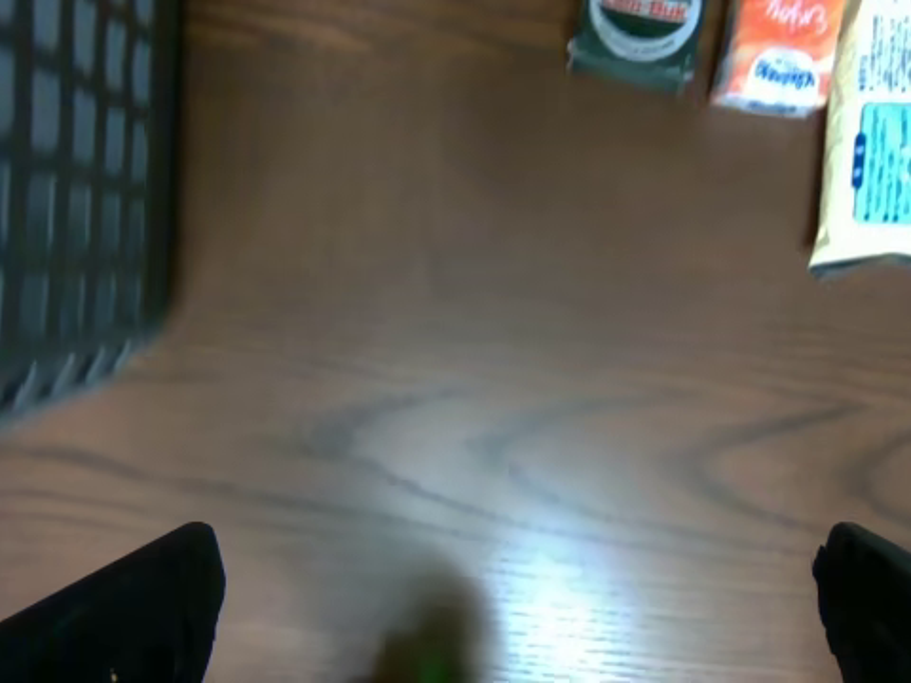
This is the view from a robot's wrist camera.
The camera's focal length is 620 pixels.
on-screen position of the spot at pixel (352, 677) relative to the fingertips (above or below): below
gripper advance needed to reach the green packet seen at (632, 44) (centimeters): 26.9
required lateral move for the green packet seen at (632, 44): right
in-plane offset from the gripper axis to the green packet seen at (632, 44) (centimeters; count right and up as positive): (6.0, 7.1)
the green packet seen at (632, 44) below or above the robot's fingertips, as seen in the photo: above
